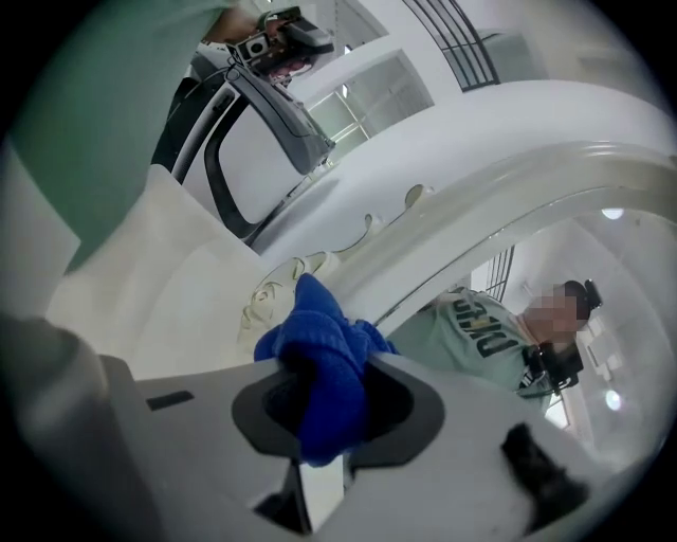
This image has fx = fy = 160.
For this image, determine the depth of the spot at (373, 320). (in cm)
~11.9 cm.
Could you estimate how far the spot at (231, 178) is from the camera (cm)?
~40.2 cm.
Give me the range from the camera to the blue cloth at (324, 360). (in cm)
~7.8 cm.
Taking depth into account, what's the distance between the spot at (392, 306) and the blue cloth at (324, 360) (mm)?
~67 mm.
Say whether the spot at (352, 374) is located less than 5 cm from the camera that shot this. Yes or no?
No.
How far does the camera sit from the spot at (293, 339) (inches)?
~3.2 in.
